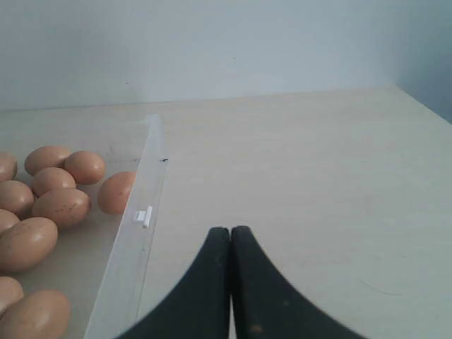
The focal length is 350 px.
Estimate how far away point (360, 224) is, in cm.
38.3
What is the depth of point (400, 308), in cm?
29.7
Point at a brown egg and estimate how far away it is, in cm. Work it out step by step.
Position in the image: (115, 190)
Edges: (107, 213), (120, 172)
Apparent size = √((120 − 107)² + (213 − 172)²) = 43 px
Real size ≈ 4.7 cm
Distance = focal length × real size ÷ apparent size = 350 × 4.7 ÷ 43 = 38.3 cm
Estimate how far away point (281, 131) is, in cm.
57.3
